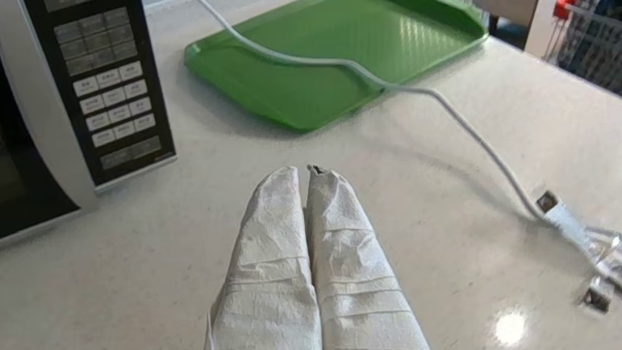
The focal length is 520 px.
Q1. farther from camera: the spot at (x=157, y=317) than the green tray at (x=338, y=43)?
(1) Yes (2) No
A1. (2)

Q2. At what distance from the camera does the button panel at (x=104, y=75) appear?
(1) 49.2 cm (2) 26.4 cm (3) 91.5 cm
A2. (1)

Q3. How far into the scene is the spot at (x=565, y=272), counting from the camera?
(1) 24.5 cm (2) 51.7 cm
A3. (2)

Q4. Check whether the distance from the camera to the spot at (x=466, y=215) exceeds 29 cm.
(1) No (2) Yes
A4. (2)

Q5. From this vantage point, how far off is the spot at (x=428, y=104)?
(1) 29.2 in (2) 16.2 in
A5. (1)

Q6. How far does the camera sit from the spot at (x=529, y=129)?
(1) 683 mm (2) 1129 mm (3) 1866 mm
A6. (1)

